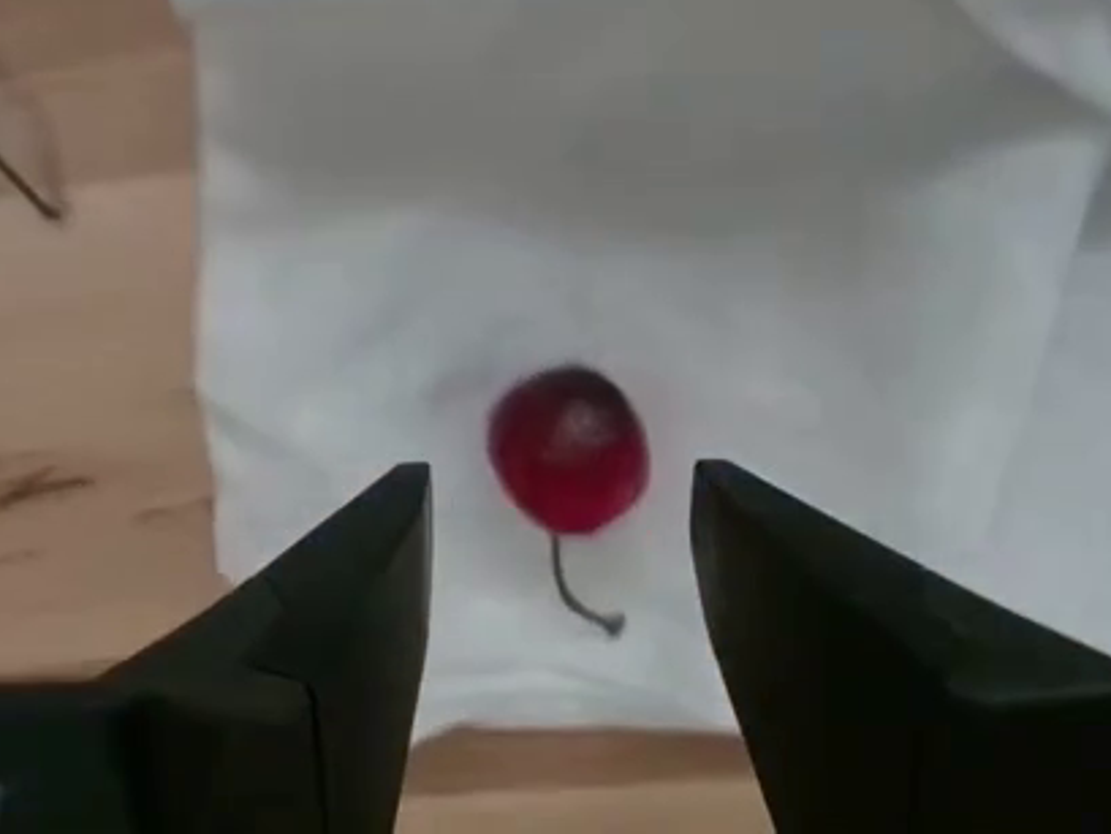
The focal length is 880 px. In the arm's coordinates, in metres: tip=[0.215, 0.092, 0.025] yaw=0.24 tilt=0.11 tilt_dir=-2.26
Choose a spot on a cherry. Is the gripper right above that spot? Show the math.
Cherry: pixel (566, 446)
Going straight down, the gripper lands at: (575, 441)
Error right in the picture ≈ -0.001 m
Error up in the picture ≈ -0.001 m
Picture right, in the arm's axes = (cos(yaw), sin(yaw)) = (cos(0.24), sin(0.24)) = (0.971, 0.238)
Picture up, in the arm's axes = (-sin(yaw), cos(yaw)) = (-0.238, 0.971)
Move = error right · picture right + error up · picture up = -0.001 · (0.971, 0.238) + (-0.001) · (-0.238, 0.971) = (-0.001, -0.001) m
New position = tip + move = (0.215, 0.092) + (-0.001, -0.001) = (0.214, 0.091) m
Distance to move = √((-0.001)² + (-0.001)²) = 0.001 m
Lined up (within 0.02 m)? 0.001 < 0.02, so yes
